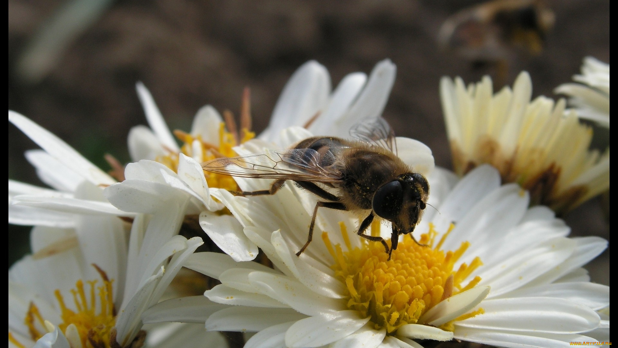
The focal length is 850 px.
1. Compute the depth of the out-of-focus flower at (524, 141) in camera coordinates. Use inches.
Approximately 2.6 inches
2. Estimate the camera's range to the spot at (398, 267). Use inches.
Approximately 2.2 inches
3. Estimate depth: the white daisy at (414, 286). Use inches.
Approximately 2.2 inches
